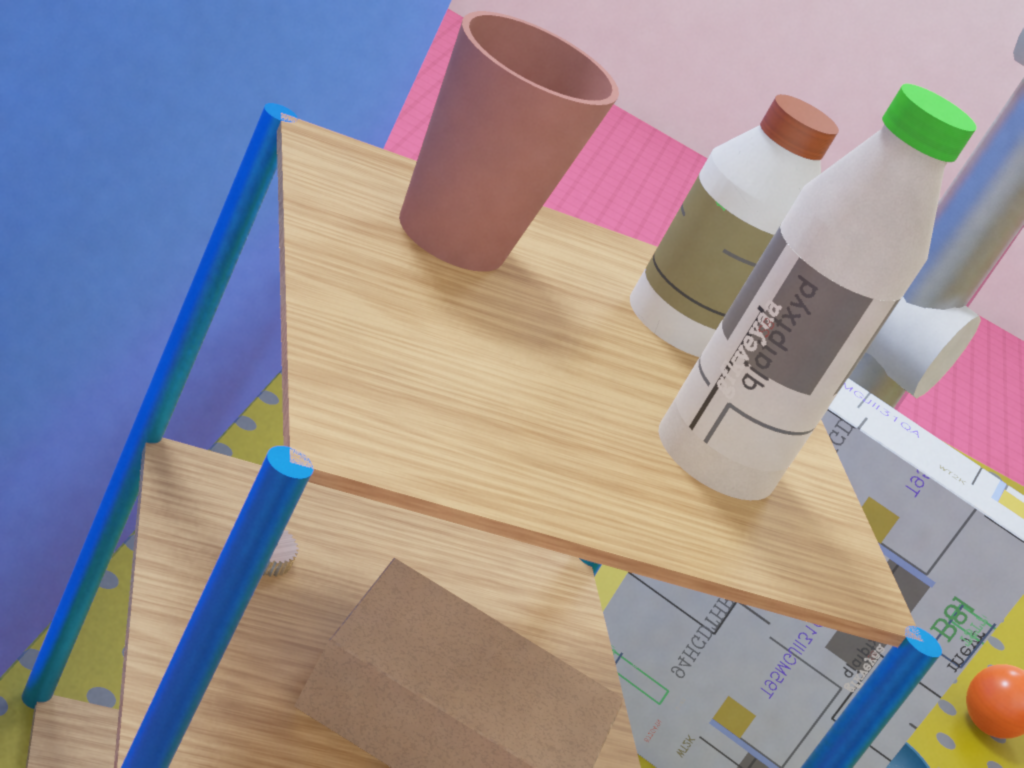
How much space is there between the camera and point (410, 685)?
70.5 cm

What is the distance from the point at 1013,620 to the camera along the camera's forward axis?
4.883 ft

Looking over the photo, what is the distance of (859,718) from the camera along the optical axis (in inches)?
25.03

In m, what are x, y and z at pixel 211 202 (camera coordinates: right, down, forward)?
(-0.212, -0.128, 1.191)

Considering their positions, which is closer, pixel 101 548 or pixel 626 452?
pixel 626 452

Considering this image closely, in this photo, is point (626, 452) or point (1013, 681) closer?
point (626, 452)

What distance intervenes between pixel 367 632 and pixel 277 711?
2.01 inches

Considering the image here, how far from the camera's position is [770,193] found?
695 mm

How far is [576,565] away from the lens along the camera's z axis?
0.907m

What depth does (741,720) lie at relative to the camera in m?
1.073

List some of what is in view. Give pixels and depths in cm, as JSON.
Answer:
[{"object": "cup", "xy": [500, 138], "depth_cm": 66.4}, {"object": "box", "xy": [451, 686], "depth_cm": 71.6}]

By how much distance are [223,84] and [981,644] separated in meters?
0.572

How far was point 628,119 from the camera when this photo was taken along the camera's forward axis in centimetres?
439.2

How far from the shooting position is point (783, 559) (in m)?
0.627

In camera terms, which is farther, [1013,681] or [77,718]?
[1013,681]

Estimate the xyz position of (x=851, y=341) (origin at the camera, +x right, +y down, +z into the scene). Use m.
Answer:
(0.123, -0.015, 0.613)

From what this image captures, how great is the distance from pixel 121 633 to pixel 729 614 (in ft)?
1.214

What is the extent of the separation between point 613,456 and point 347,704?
0.573 ft
